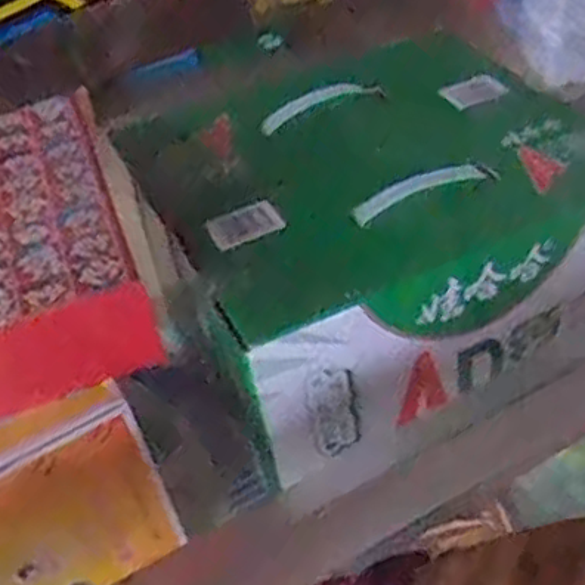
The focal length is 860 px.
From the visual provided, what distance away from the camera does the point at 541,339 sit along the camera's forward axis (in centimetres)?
62.1

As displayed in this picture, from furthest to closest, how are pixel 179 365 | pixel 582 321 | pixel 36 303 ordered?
pixel 179 365 → pixel 582 321 → pixel 36 303

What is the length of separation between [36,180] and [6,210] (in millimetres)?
33

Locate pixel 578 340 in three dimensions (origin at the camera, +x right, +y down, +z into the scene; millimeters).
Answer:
(216, 37, 637)

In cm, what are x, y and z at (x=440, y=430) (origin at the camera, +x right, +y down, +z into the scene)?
(10.6, 9.9, 60.7)

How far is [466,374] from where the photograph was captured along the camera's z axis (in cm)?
61.0

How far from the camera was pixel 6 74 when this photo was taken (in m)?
0.666

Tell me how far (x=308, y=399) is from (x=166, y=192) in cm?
22.5

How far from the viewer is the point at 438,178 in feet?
1.993

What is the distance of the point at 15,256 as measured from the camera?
0.545 metres

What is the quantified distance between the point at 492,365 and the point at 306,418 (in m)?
0.147

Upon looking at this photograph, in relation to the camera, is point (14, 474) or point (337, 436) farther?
point (337, 436)

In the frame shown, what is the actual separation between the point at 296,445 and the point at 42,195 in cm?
24.0

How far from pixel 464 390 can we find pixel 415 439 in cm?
5.1

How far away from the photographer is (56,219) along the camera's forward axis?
22.31 inches

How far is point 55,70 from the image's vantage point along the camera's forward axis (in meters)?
0.667

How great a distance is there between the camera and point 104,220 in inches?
22.15

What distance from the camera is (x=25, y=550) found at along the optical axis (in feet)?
1.846

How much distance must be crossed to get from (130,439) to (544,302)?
0.986 ft

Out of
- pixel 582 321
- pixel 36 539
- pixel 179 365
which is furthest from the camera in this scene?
pixel 179 365

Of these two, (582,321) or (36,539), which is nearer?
(36,539)

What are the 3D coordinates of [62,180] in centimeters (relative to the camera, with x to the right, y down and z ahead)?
(-15.6, -7.6, 60.0)

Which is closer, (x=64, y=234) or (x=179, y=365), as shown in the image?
(x=64, y=234)
